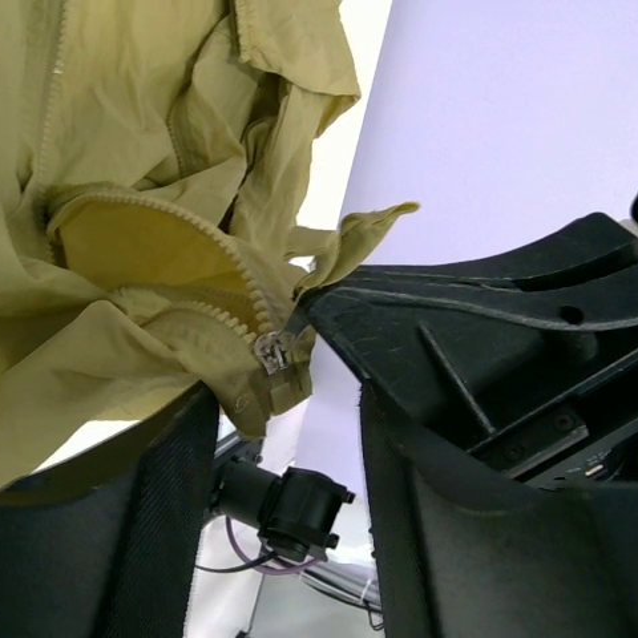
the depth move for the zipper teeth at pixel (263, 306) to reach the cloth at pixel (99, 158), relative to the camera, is farther
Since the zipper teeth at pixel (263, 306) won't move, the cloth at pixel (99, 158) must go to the right in the image to meet it.
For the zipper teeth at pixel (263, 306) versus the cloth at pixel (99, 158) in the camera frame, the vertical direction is down.
